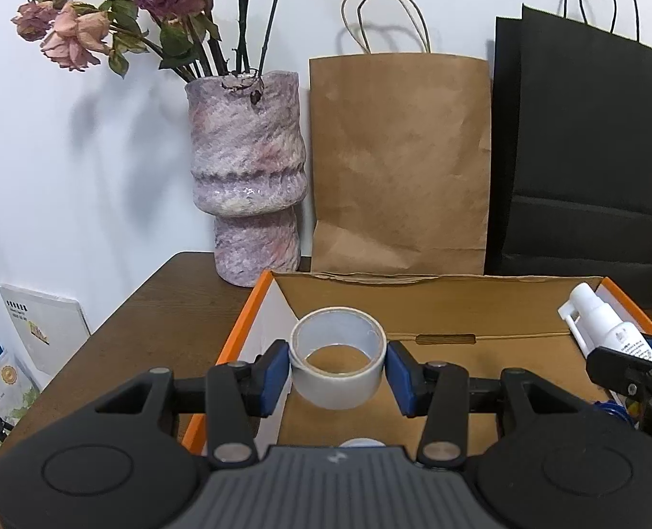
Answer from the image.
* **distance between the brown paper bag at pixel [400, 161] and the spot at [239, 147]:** 168 millimetres
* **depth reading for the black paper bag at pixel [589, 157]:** 283 millimetres
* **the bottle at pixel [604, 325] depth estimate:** 139 millimetres
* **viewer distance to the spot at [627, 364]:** 107 millimetres
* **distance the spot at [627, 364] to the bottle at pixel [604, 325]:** 37 millimetres
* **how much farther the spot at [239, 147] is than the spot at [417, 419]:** 88 millimetres
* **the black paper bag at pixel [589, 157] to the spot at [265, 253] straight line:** 373 millimetres
